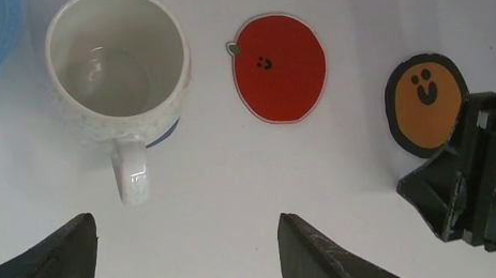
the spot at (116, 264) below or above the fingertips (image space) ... below
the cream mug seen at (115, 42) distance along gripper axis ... 18.7 cm
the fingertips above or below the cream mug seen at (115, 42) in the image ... below
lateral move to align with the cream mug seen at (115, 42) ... left: 5.0 cm
